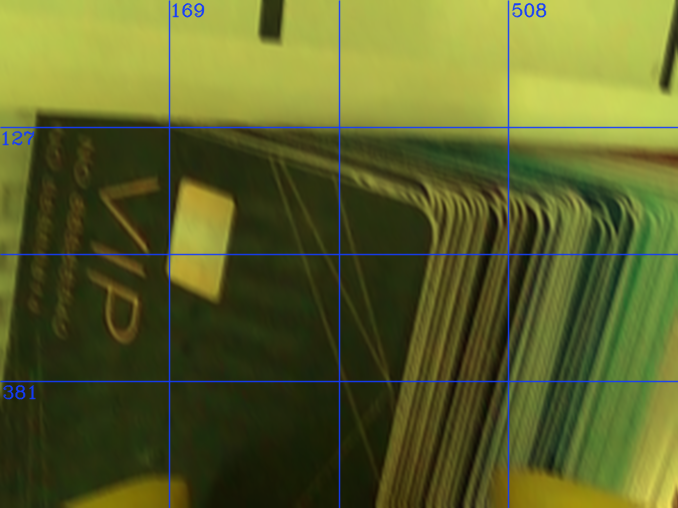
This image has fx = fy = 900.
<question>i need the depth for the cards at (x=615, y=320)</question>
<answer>10.8 centimeters</answer>
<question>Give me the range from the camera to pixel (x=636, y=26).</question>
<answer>18.1 centimeters</answer>
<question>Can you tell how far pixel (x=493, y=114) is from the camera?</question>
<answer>10.9 centimeters</answer>
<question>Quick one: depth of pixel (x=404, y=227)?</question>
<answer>8.1 centimeters</answer>
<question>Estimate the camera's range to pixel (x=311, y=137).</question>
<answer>9.4 centimeters</answer>
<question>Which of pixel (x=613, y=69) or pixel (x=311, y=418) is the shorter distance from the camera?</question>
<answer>pixel (x=311, y=418)</answer>
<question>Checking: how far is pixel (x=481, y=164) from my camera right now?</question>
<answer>10.3 centimeters</answer>
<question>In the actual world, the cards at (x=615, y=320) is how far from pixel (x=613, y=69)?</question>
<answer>8.9 centimeters</answer>
